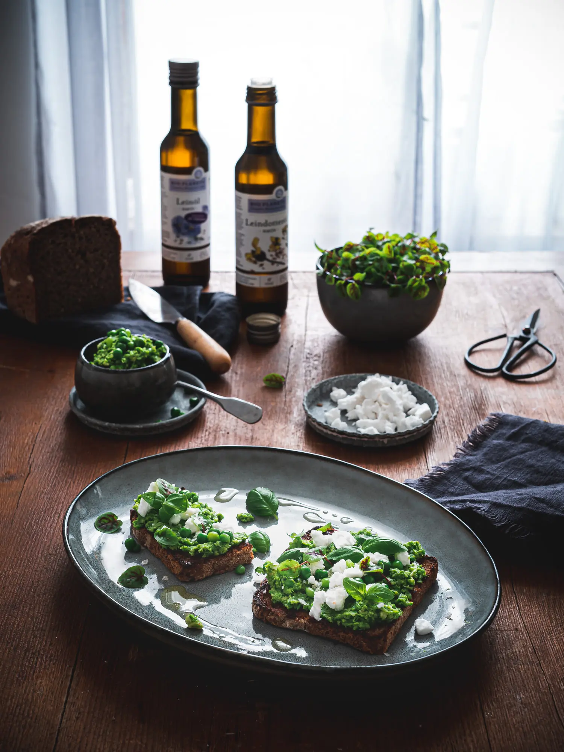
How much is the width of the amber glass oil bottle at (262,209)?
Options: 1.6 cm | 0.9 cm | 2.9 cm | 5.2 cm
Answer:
5.2 cm
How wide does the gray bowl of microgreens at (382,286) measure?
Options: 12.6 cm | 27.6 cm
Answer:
12.6 cm
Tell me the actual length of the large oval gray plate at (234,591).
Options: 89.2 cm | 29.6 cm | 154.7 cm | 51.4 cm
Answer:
29.6 cm
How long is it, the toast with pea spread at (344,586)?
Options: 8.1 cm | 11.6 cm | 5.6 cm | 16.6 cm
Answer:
11.6 cm
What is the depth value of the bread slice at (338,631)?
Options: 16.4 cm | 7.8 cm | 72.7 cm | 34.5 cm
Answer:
72.7 cm
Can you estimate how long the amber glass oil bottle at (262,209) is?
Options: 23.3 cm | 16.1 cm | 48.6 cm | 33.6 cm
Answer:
23.3 cm
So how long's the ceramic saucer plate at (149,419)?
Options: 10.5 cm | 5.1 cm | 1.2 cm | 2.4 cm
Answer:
10.5 cm
